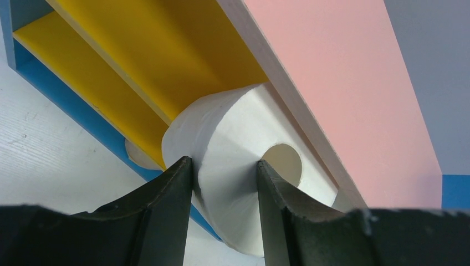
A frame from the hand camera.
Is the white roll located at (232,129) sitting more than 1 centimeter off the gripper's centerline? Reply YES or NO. YES
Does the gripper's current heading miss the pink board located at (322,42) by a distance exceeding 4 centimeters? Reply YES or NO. YES
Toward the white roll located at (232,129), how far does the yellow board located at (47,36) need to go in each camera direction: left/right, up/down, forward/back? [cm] right by 21.1 centimeters / down by 11.0 centimeters / back by 13.8 centimeters
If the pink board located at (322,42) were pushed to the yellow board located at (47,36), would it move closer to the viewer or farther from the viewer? farther
